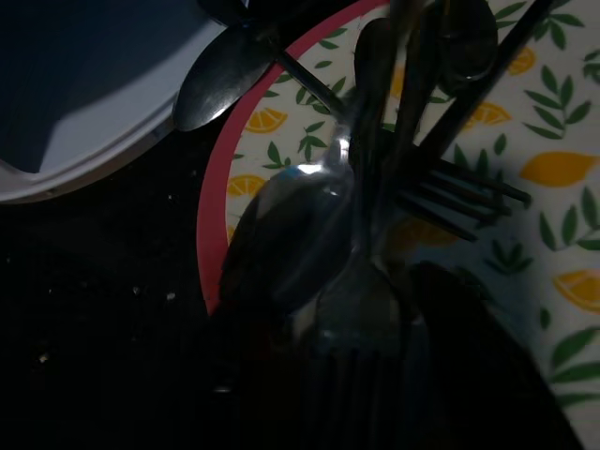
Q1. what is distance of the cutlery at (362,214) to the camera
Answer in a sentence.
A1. Its depth is about 110 millimeters.

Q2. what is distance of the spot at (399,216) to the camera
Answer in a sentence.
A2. Its depth is about 117 millimeters.

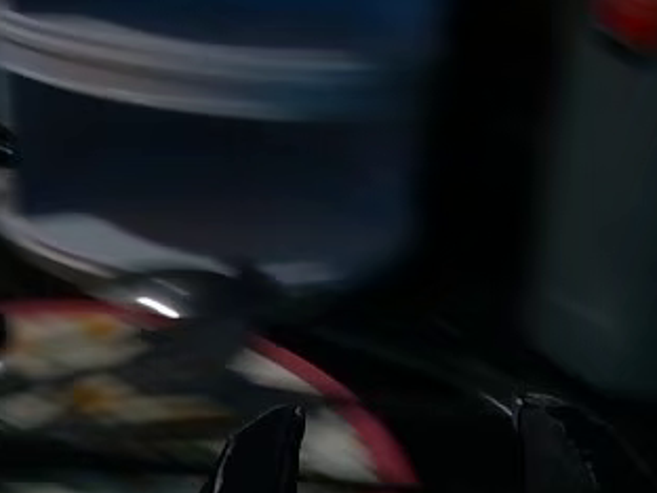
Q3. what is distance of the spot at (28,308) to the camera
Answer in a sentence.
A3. Its depth is about 319 millimeters.

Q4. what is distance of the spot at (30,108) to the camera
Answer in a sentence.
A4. Its depth is about 395 millimeters.

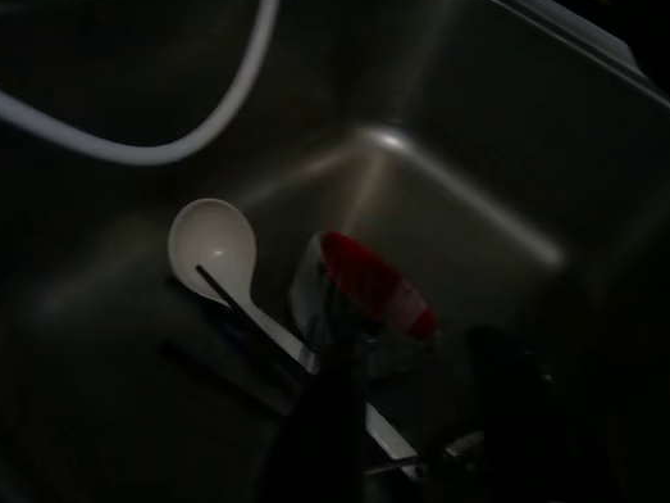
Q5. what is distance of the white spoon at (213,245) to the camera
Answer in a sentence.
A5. Its depth is about 373 millimeters.

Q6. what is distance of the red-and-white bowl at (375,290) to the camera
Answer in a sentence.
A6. Its depth is about 404 millimeters.

